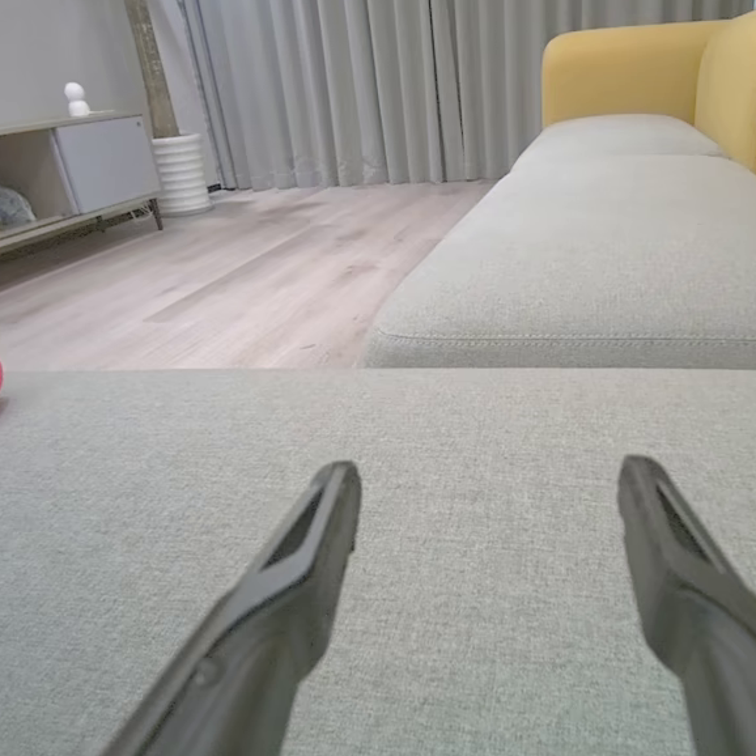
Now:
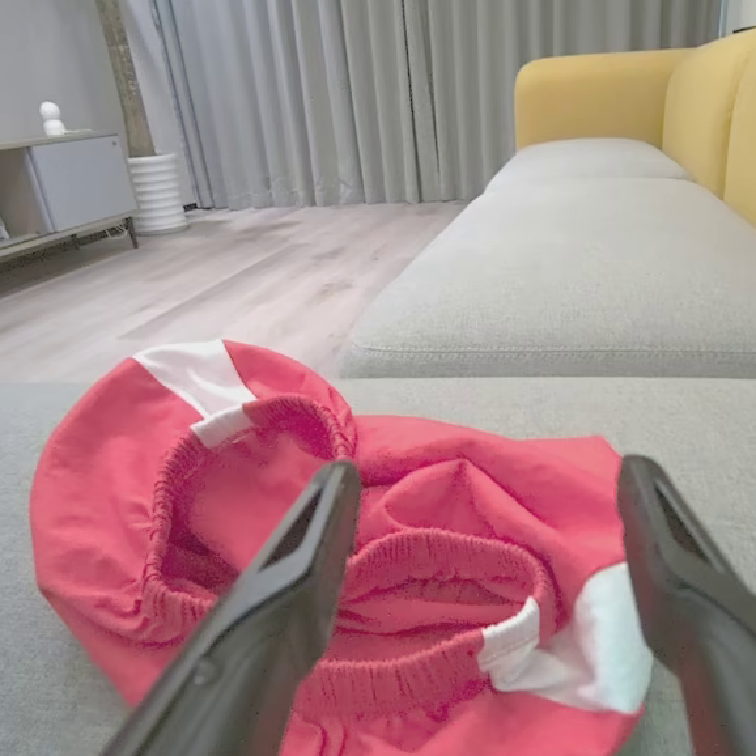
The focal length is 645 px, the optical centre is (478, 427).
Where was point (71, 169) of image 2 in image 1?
[95, 150]
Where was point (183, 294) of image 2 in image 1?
[207, 277]
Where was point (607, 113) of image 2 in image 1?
[637, 88]
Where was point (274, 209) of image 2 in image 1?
[297, 190]
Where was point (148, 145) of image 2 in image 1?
[172, 126]
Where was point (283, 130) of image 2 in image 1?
[306, 109]
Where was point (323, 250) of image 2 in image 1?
[347, 231]
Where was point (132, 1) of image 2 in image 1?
out of view
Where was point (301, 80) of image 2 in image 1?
[324, 58]
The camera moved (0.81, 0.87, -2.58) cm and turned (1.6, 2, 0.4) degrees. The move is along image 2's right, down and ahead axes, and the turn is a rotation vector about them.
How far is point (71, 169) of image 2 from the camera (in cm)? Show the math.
Match in image 1: (95, 150)
Lens distortion: small
Corrected for the turn = (95, 150) rotated by (-1.6, -2, -0.4) degrees = (67, 168)
Shift in x = 67 - 71 = -4 px, too small to triangulate
Estimated depth ≈ 246.6 cm
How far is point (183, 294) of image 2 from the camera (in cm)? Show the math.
Match in image 1: (207, 277)
Lens distortion: small
Corrected for the turn = (207, 277) rotated by (-1.6, -2, -0.4) degrees = (181, 296)
Shift in x = 181 - 183 = -2 px, too small to triangulate
Estimated depth ≈ 213.5 cm
